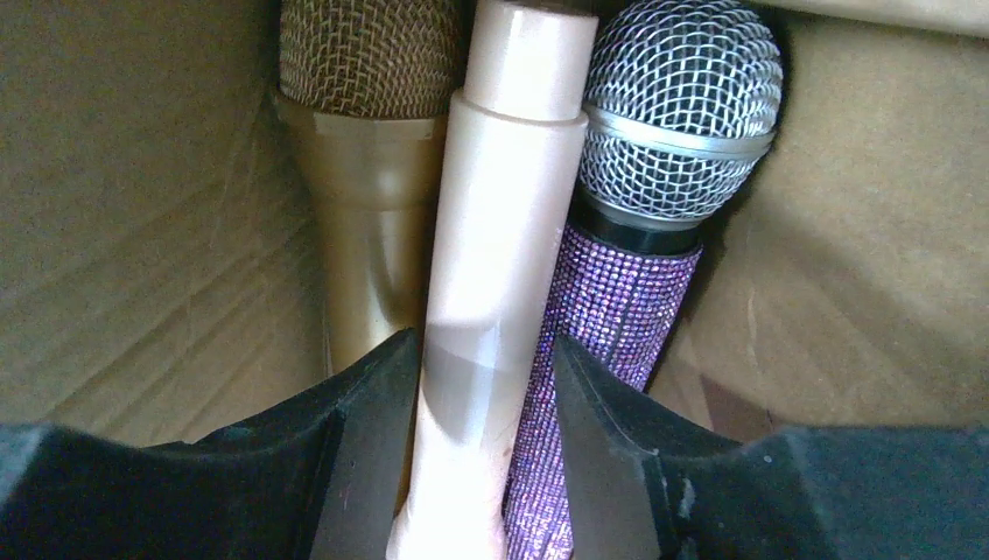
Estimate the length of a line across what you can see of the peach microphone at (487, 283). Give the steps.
Actual size: about 3.0 cm
Edges: (431, 275), (548, 292)
Size in pixels = sqrt((548 - 431)^2 + (292 - 275)^2) = 118 px
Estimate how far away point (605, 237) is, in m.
0.129
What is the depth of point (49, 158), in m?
0.084
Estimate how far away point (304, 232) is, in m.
0.157
